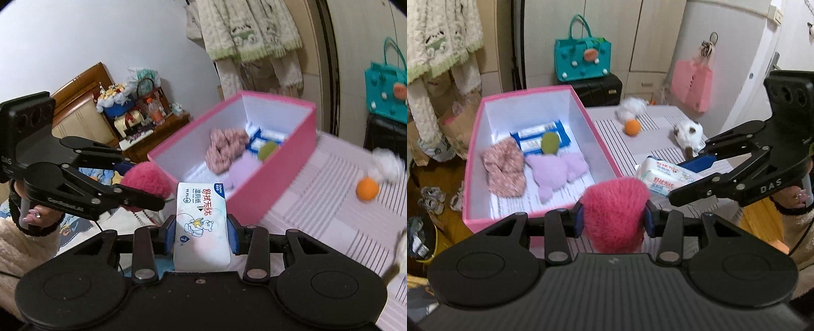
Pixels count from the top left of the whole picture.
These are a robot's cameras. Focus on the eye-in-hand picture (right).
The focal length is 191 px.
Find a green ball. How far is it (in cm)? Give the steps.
Location: (550, 142)
Edges: (540, 142), (560, 142)
Size in pixels = 560 - 540 = 20 px
Actual size ≈ 3.9 cm
Depth = focal length * actual size / size in pixels = 191 * 3.9 / 20 = 37.2 cm
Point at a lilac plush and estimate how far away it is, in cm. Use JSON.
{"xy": [557, 170], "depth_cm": 32.2}
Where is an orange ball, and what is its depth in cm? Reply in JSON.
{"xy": [632, 127], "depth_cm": 46.0}
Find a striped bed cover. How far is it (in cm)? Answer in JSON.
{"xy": [661, 121], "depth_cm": 55.1}
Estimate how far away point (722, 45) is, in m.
0.812
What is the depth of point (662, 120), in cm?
55.7
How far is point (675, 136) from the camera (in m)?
0.510
